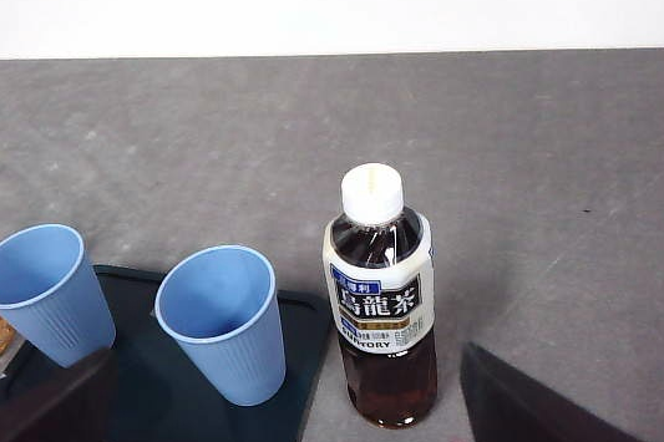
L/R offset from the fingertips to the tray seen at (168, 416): 0.091 metres left
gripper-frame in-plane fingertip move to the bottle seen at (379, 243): 0.046 metres right, 0.038 metres down
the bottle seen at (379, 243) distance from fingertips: 0.170 metres
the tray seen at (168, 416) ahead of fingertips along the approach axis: 0.246 metres
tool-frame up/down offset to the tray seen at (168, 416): 0.219 metres down
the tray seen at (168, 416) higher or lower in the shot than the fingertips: lower
